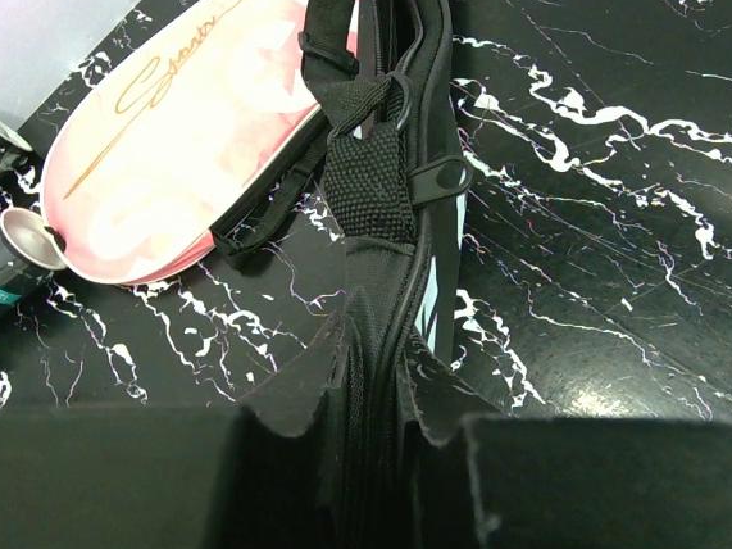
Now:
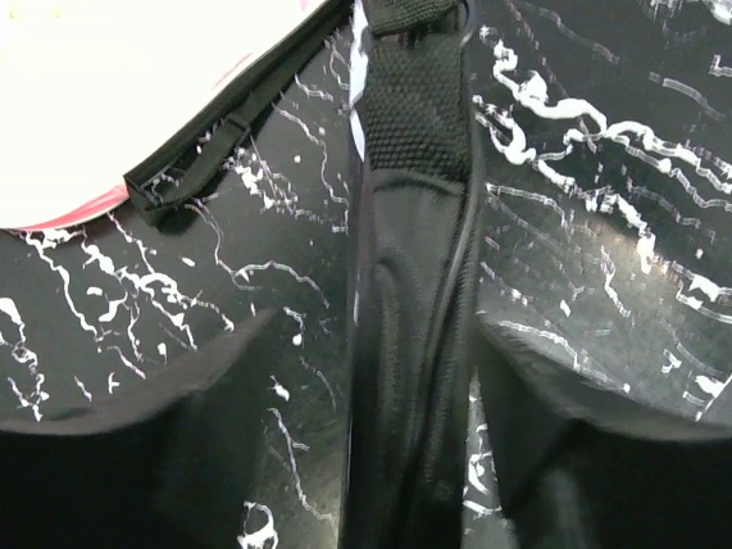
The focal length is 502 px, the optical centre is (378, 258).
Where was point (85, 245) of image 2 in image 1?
[181, 292]
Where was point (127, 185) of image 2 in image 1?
[213, 235]
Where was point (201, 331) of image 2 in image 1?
[283, 358]
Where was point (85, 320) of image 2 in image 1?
[184, 357]
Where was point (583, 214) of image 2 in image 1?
[634, 213]
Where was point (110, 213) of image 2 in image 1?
[200, 262]
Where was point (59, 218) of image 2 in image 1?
[159, 270]
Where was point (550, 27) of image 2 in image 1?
[580, 45]
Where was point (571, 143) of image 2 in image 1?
[614, 146]
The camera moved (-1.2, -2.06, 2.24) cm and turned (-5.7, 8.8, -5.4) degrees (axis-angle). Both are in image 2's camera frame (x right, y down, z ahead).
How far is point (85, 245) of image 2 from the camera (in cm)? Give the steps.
In image 1: (181, 292)
Lens distortion: small
With the camera's turn undone = (181, 292) rotated by (5.7, -8.8, 5.4) degrees = (85, 219)
Disparity in y = 219 − 245 = -26 px
Pixels from centre = 219 − 258 = -39 px
Depth = (focal length × move down − pixels from centre × move ahead) / disparity = (502 × (-2.06) − (-39) × 2.24) / (-26) = (-1034.12 − (-87.36)) / (-26) = -946.76 / (-26) = 36.4 cm
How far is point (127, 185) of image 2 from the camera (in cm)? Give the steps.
In image 1: (213, 235)
Lens distortion: small
With the camera's turn undone = (213, 235) rotated by (5.7, -8.8, 5.4) degrees = (125, 161)
Disparity in y = 161 − 185 = -24 px
Pixels from centre = 161 − 258 = -97 px
Depth = (focal length × move down − pixels from centre × move ahead) / disparity = (502 × (-2.06) − (-97) × 2.24) / (-24) = (-1034.12 − (-217.28)) / (-24) = -816.84 / (-24) = 34.0 cm
